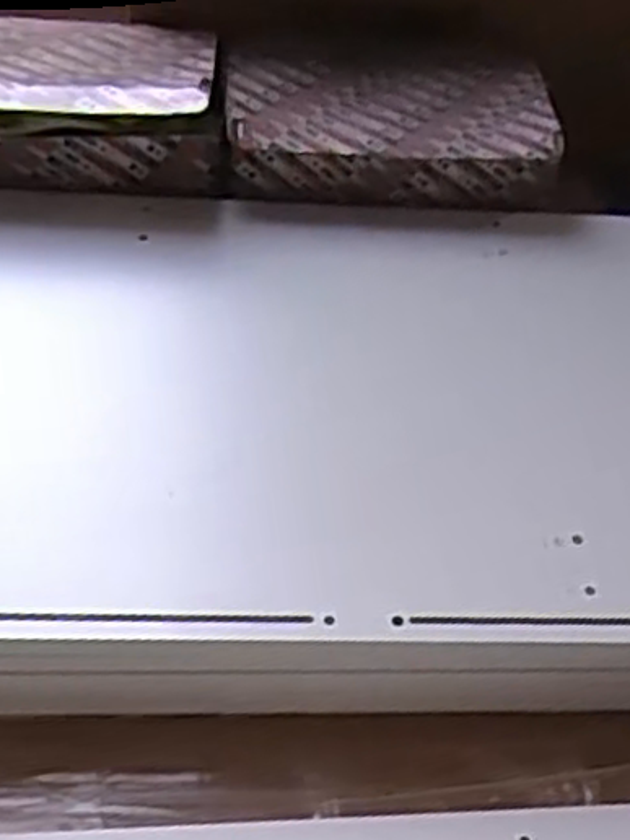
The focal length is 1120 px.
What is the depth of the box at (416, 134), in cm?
82.6
